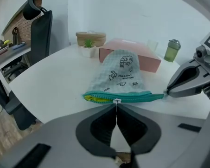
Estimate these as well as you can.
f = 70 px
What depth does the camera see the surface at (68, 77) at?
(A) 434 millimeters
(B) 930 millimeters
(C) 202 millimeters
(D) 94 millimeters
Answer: C
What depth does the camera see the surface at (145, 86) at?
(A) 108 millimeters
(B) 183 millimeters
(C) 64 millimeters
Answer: B
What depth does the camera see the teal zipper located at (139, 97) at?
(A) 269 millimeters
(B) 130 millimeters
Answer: B
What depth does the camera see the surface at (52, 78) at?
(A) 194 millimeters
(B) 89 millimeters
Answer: A
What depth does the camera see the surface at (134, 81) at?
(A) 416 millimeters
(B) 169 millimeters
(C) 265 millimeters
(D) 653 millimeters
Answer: B
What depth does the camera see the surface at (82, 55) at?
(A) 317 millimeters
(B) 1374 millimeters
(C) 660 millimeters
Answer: A
